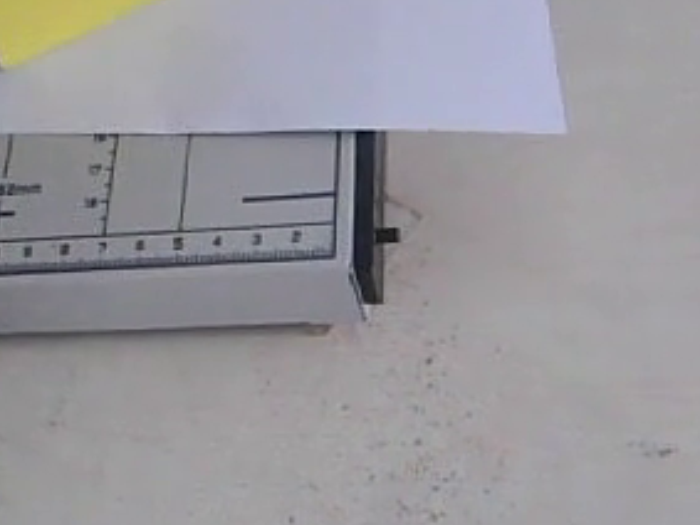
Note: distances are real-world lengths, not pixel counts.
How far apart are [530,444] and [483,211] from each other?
0.222ft

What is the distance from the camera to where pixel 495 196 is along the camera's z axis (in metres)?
0.34

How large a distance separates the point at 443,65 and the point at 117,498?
0.455ft

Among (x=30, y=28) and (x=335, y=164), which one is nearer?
(x=335, y=164)

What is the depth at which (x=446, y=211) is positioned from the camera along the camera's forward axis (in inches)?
13.19

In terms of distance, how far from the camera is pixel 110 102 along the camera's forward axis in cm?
32.4

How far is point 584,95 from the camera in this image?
346mm

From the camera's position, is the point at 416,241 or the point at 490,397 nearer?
the point at 490,397

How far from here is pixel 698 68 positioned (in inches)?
13.52

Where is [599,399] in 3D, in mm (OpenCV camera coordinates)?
(62, 34, 303)

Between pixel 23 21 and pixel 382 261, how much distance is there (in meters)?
0.11

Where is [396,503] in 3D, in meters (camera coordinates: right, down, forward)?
(0.012, 0.060, 0.298)

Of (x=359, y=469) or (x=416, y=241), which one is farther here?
(x=416, y=241)

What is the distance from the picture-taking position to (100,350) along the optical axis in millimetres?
332

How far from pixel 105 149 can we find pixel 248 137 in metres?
0.04

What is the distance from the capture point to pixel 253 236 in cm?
29.7

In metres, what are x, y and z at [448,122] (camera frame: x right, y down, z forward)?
(0.024, -0.034, 0.302)

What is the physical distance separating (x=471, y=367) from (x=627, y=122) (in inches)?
3.27

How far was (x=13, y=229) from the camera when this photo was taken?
310 mm

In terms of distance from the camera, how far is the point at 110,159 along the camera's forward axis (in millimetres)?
316

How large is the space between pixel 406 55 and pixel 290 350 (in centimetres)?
8.2
